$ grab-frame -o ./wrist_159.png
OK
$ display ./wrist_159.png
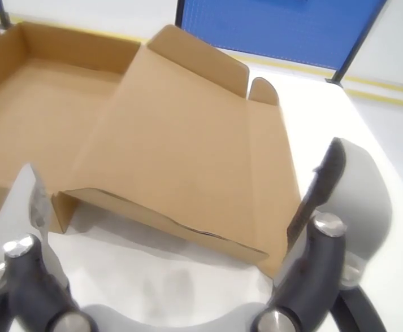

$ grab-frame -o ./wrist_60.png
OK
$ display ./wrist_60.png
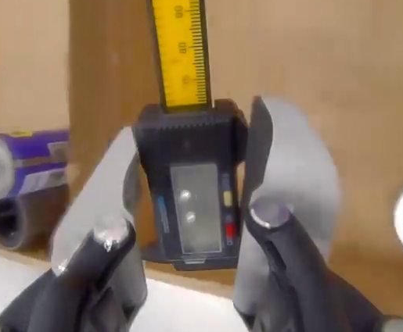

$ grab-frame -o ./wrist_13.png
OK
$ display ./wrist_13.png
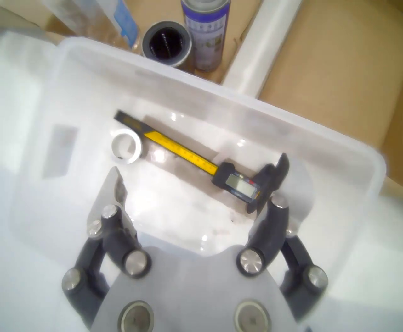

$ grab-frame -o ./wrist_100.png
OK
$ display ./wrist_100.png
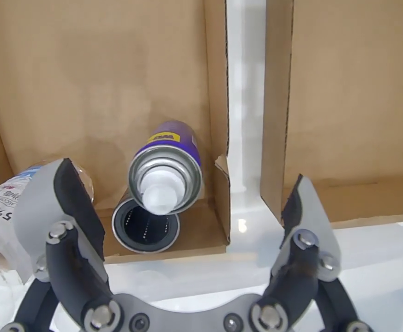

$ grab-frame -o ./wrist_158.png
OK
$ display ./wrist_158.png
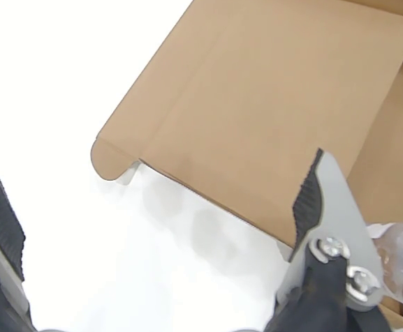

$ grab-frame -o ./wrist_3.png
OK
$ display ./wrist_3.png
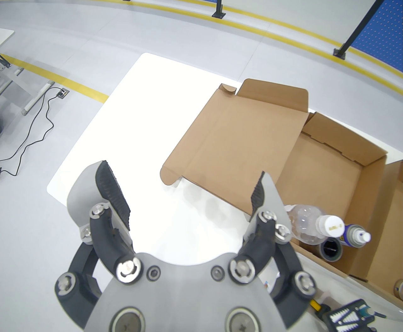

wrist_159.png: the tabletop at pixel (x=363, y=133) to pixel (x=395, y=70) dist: 2.75 m
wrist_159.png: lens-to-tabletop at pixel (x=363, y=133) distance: 0.51 m
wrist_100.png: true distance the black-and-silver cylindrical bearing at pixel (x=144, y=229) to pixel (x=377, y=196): 0.22 m
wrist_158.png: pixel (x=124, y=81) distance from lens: 0.44 m
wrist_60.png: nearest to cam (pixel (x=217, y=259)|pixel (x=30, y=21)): pixel (x=217, y=259)
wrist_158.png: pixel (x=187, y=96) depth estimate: 0.42 m
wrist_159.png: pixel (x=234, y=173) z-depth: 0.35 m
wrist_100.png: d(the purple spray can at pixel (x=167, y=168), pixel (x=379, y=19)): 0.24 m
